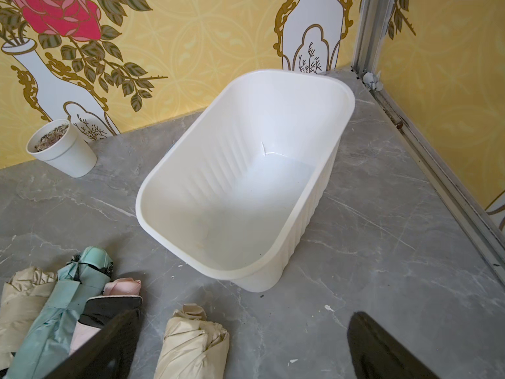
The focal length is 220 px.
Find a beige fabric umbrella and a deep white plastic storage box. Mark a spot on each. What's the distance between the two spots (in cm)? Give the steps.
Beige fabric umbrella: pixel (196, 342), depth: about 22.8 cm
Deep white plastic storage box: pixel (231, 192), depth: about 37.1 cm
Gap in the image plane: about 15.1 cm
Depth gap = 37.1 - 22.8 = 14.3 cm
Total distance = sqrt(gap in the image plane^2 + depth gap^2) = sqrt(15.1^2 + 14.3^2) = 20.8 cm
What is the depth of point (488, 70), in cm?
26.0
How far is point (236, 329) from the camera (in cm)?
27.5
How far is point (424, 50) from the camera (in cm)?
33.9
